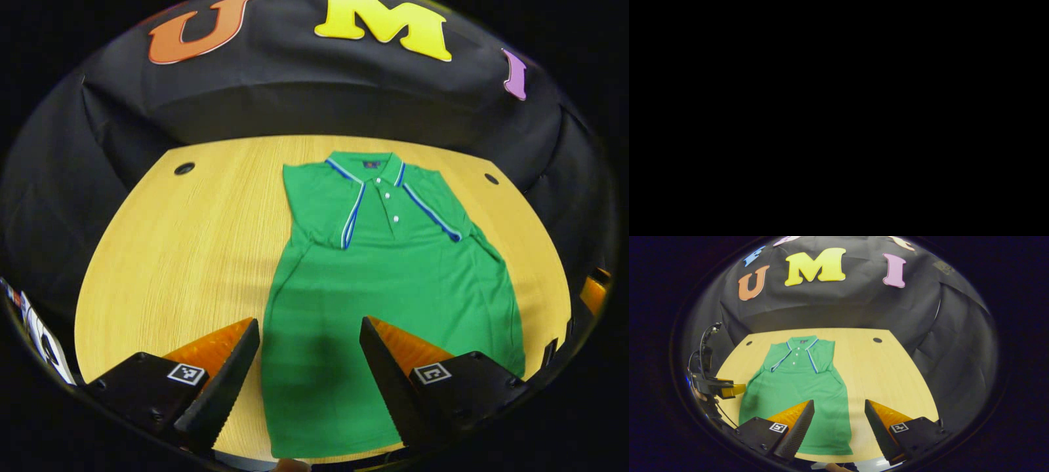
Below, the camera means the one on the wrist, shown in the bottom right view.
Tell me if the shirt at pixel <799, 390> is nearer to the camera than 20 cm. No
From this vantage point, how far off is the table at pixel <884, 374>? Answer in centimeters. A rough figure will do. The depth is 38 cm.
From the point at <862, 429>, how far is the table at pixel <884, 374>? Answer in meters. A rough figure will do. It's about 0.25 m.
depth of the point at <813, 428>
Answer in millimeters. It's roughly 215 mm from the lens.
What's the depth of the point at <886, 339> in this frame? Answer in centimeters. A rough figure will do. Depth: 58 cm.
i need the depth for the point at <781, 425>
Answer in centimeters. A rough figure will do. Estimated at 6 cm.
